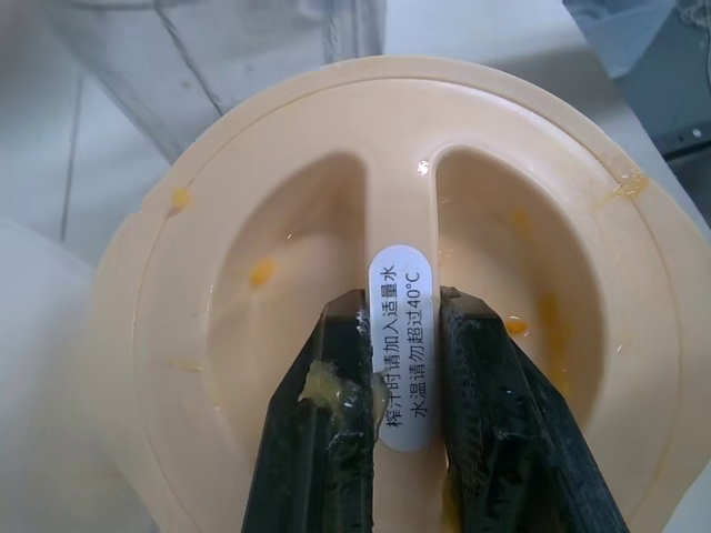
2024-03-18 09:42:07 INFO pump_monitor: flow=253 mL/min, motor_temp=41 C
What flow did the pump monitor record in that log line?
253 mL/min
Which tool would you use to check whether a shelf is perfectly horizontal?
A spirit level
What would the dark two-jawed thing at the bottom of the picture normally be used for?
It is used for grasping and holding objects.
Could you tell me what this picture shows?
A gripper with two dark jaws is closing around the central ridge of a round, peach-coloured lid that has a label with Chinese text and is spattered with orange bits.
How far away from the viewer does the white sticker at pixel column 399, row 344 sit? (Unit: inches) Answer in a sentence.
The camera depth at the white sticker at pixel column 399, row 344 is 3.4 in.
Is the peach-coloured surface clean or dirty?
Dirty, with orange splashes
